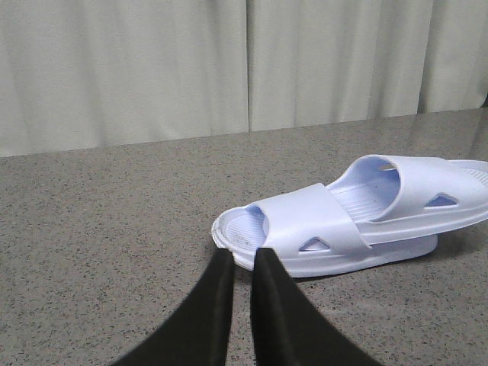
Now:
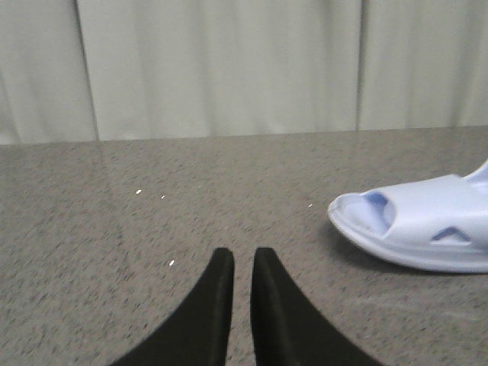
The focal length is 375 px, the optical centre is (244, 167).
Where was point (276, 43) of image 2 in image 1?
[161, 50]
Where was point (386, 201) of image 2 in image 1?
[264, 214]
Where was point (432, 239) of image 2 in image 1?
[300, 249]
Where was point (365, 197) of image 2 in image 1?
[247, 209]
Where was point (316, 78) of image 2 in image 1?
[206, 83]
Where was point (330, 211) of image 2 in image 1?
[213, 231]
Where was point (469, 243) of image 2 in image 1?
[329, 250]
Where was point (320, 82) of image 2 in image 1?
[210, 87]
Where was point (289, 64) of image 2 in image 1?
[177, 70]
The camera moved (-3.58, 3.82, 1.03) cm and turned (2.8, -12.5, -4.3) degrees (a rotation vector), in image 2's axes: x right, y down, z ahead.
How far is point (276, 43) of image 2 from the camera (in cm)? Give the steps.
In image 1: (161, 50)
Lens distortion: small
Without the rotation = (161, 50) rotated by (-2.8, 12.5, 4.3) degrees = (253, 69)
Shift in y = 69 - 43 = 26 px
Pixels from centre = 69 - 167 = -98 px
Depth = (focal length * move down - pixels from centre * move ahead) / shift = (375 * 3.82 - (-98) * 1.03) / 26 = (1432.5 - (-100.94)) / 26 = 1533.44 / 26 = 59.0 cm
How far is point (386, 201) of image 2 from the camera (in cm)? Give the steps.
In image 1: (264, 214)
Lens distortion: small
Without the rotation = (264, 214) rotated by (-2.8, 12.5, 4.3) degrees = (344, 239)
Shift in x = 344 - 386 = -42 px
Pixels from centre = 344 - 244 = 100 px
Depth = (focal length * move right - pixels from centre * move ahead) / shift = (375 * (-3.58) - 100 * 1.03) / (-42) = (-1342.5 - 103) / (-42) = -1445.5 / (-42) = 34.4 cm
